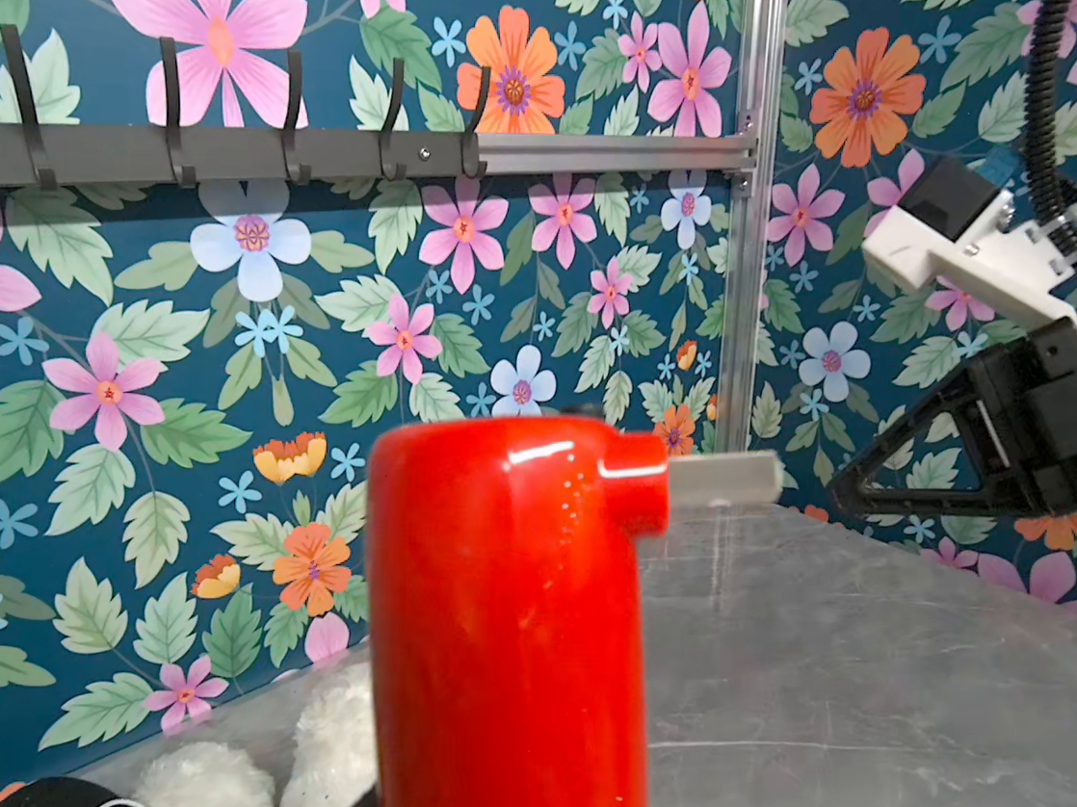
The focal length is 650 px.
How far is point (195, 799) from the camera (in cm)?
35.1
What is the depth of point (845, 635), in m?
0.603
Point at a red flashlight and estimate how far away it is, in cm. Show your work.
Location: (507, 702)
Endpoints: (378, 737), (644, 737)
Span in pixels = 644 - 378 = 266 px
Physical span ≈ 3.1 cm
Depth = focal length · physical span / span in pixels = 650 · 3.1 / 266 = 7.6 cm
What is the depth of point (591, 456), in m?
0.074
